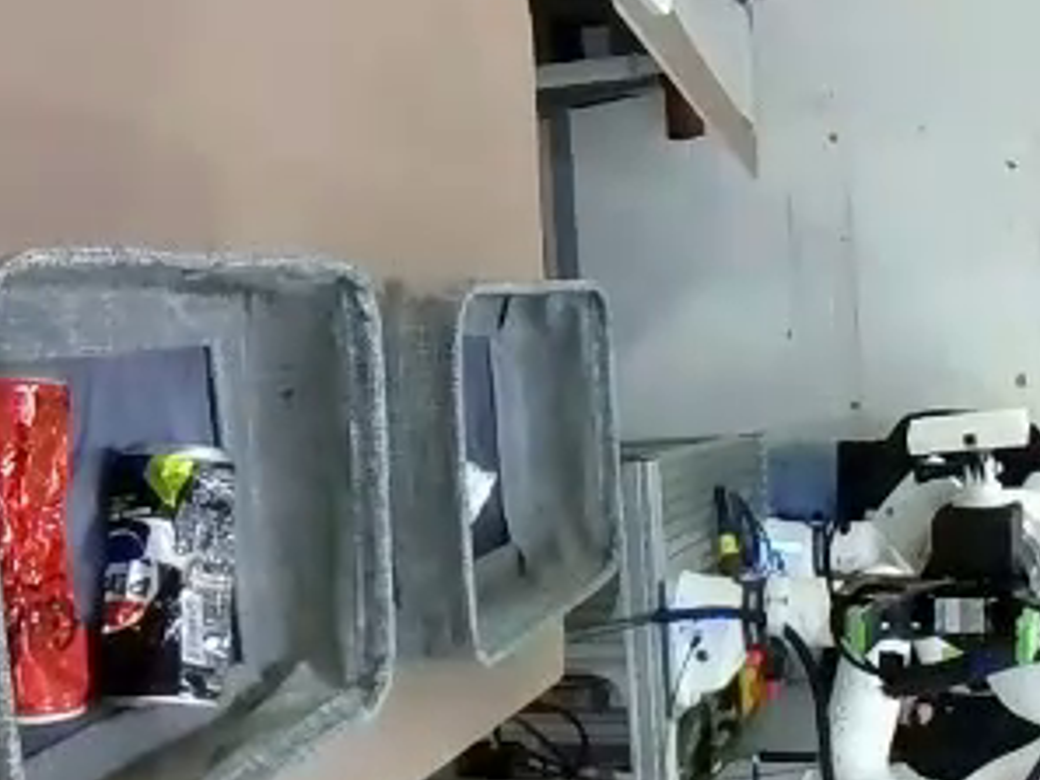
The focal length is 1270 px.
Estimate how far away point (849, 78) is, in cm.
348.4
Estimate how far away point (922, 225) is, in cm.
347.5
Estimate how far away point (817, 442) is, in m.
3.611
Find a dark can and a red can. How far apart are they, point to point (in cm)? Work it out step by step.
Dark can: at (166, 648), depth ≈ 50.6 cm
Red can: at (26, 410), depth ≈ 42.1 cm
Gap in the image plane ≈ 9.6 cm
Depth gap = 50.6 - 42.1 = 8.5 cm
Distance = √(gap in the image plane² + depth gap²) = √(9.6² + 8.5²) = 12.8 cm
